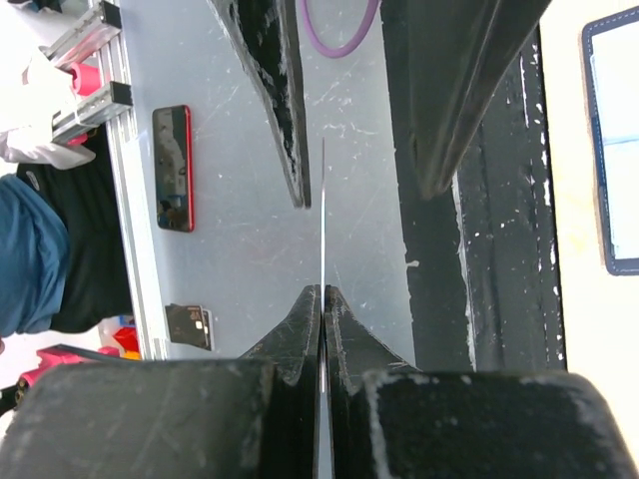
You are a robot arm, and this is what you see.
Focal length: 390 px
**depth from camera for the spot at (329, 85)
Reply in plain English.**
I'd estimate 353 millimeters.

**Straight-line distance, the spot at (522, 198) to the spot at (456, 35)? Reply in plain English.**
The distance is about 221 millimeters.

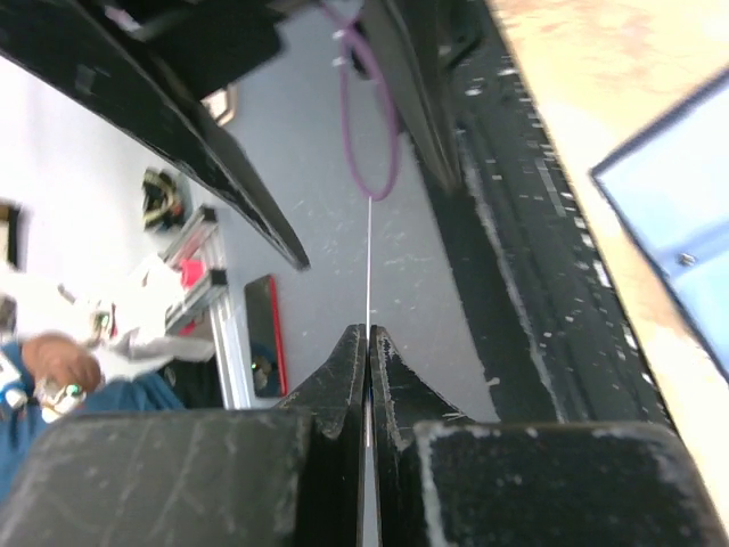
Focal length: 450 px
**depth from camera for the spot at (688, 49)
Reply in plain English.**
I'd estimate 253 millimeters.

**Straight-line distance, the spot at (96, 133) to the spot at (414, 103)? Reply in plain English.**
The distance is about 2801 millimeters.

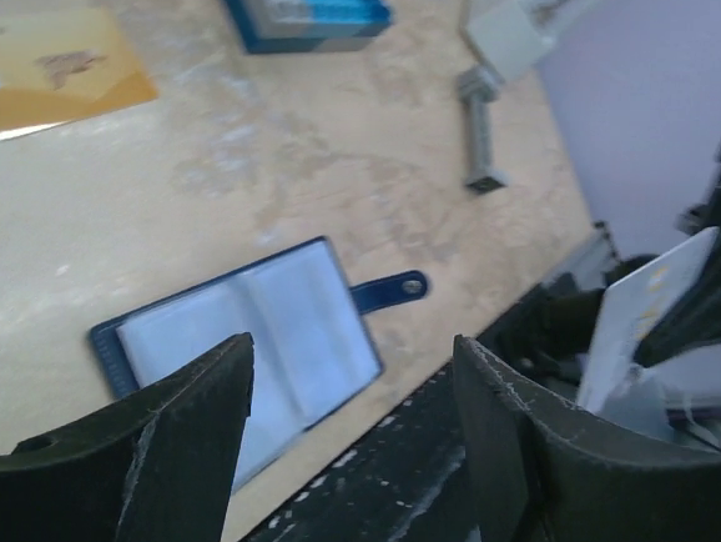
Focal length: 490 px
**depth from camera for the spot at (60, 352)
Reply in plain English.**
I'd estimate 214 millimeters.

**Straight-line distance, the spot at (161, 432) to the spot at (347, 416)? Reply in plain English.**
The distance is about 237 millimeters.

